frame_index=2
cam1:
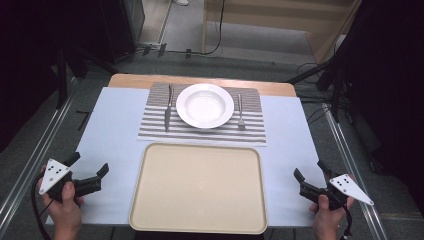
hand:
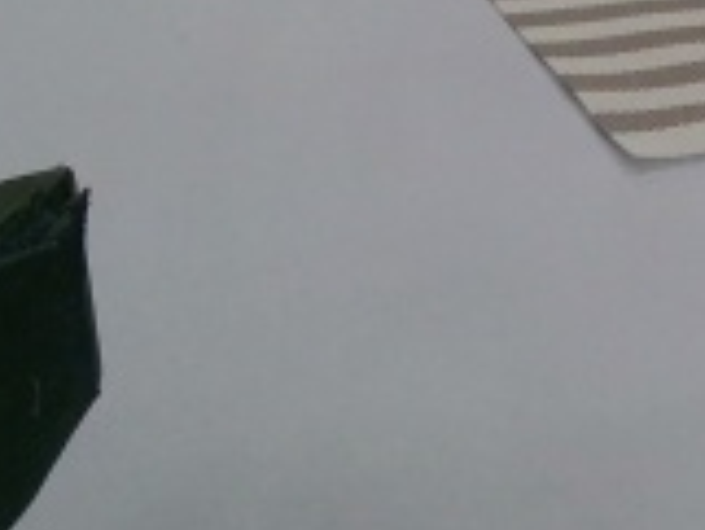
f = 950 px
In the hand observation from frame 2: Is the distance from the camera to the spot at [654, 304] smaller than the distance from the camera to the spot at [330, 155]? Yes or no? yes
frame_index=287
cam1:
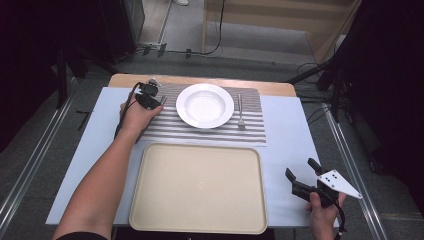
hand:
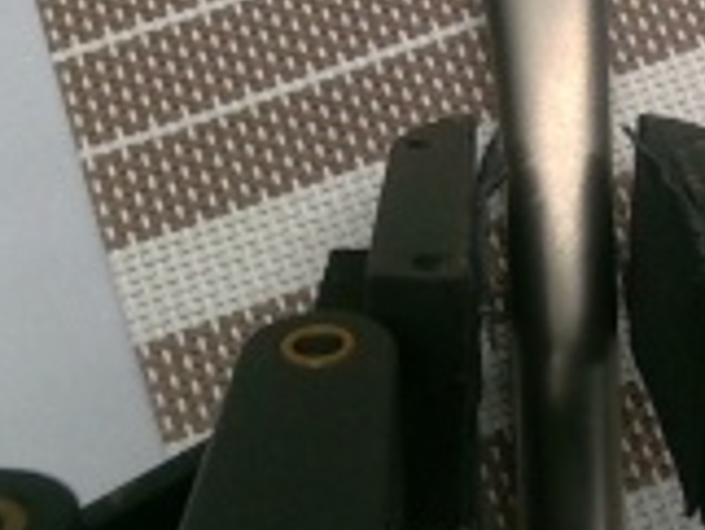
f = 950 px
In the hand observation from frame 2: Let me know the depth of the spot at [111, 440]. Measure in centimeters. about 18.4 centimeters
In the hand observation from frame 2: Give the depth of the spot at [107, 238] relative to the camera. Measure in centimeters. about 23.0 centimeters
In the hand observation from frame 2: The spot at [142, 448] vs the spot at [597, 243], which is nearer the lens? the spot at [142, 448]
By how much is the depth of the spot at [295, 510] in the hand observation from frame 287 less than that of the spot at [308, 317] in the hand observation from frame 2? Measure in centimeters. 14.9 centimeters
